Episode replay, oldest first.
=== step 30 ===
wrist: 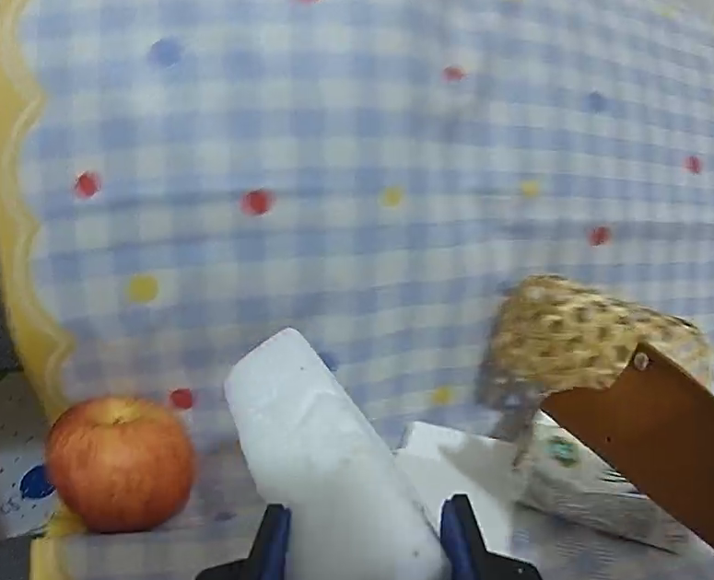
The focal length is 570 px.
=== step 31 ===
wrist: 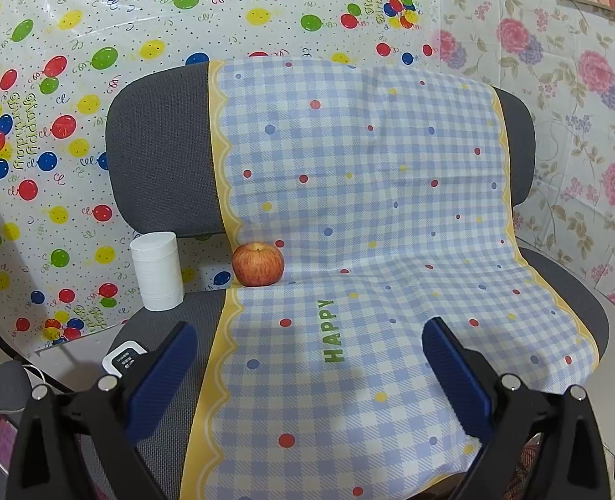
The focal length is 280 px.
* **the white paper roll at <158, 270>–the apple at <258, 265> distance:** 151 millimeters
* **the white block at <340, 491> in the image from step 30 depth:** 114 millimeters
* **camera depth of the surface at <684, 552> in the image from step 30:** 253 millimeters
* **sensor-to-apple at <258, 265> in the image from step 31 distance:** 419 millimeters
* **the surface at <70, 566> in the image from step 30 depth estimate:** 230 millimeters
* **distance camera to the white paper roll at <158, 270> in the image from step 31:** 361 millimeters
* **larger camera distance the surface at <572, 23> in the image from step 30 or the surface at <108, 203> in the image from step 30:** the surface at <572, 23> in the image from step 30
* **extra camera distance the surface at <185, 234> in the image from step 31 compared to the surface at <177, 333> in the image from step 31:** 331 millimeters
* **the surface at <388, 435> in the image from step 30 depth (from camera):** 356 millimeters
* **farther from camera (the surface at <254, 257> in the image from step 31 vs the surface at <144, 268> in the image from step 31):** the surface at <254, 257> in the image from step 31
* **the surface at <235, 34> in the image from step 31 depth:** 416 millimeters
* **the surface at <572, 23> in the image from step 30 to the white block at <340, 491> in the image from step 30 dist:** 375 millimeters
